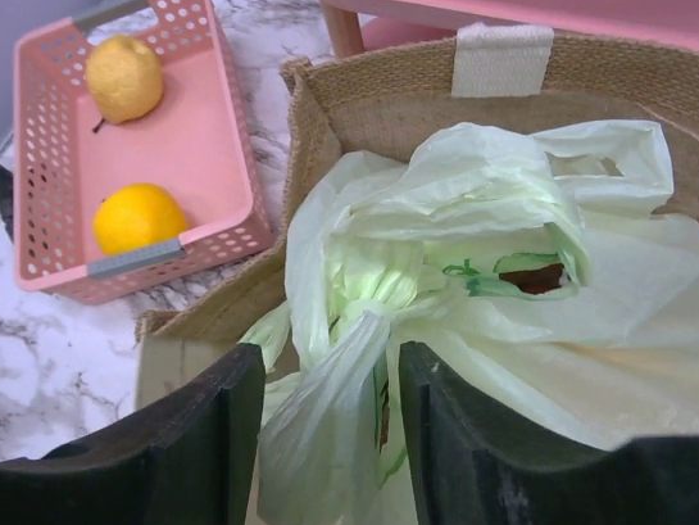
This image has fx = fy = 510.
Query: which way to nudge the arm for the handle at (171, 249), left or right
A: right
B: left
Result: B: left
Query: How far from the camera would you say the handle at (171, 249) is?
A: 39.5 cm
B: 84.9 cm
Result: A: 39.5 cm
